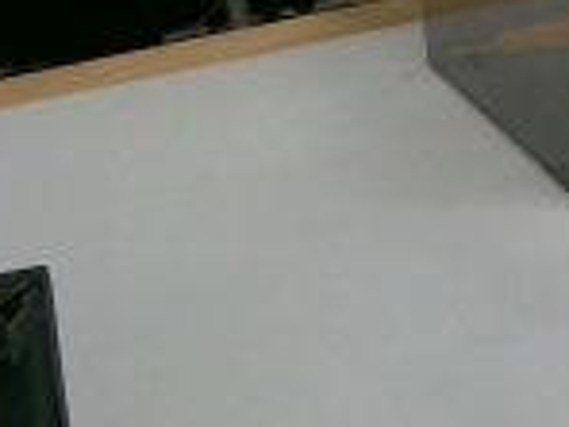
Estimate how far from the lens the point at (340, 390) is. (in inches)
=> ~8.8 inches.
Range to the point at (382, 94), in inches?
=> ~14.7 inches.
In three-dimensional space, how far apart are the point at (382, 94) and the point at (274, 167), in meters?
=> ~0.072 meters.
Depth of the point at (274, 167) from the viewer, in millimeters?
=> ~332 millimeters.
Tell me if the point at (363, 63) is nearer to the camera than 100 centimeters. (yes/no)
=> Yes.
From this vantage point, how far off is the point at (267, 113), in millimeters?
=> ~372 millimeters.
